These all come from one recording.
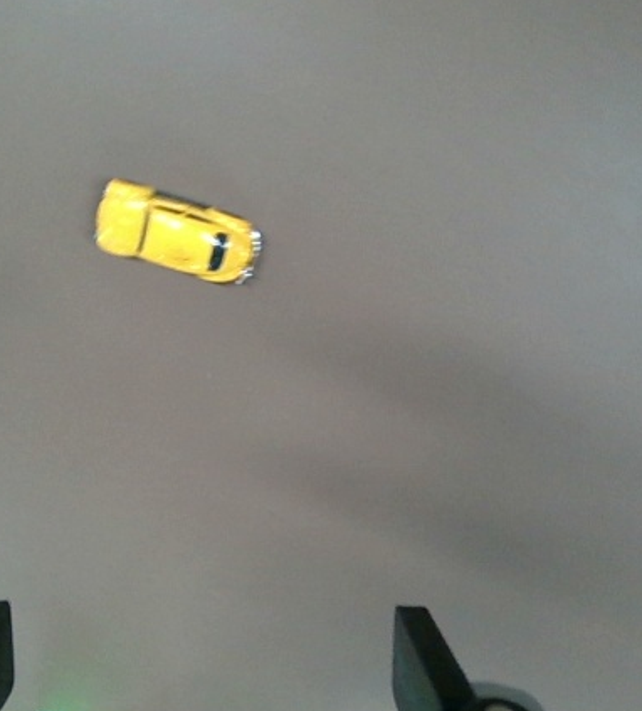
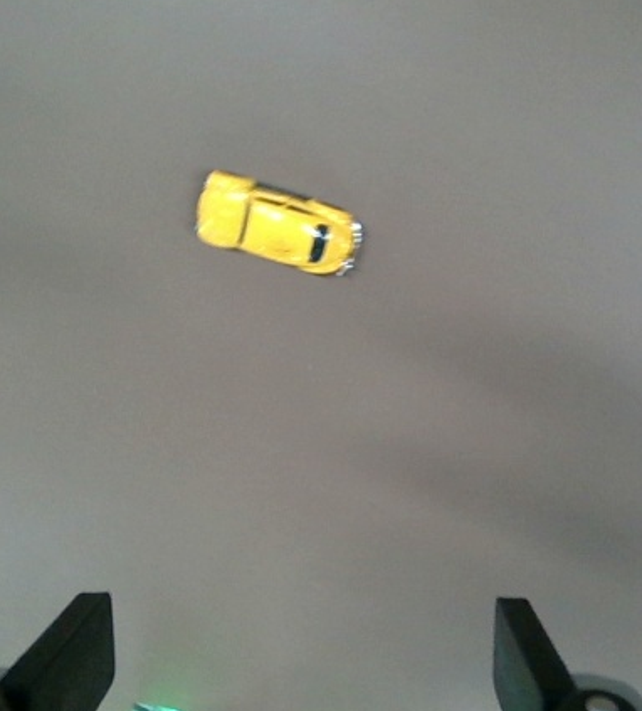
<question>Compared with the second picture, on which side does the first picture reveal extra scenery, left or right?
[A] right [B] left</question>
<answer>[A] right</answer>
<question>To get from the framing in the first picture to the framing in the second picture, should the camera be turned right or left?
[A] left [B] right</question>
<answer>[A] left</answer>
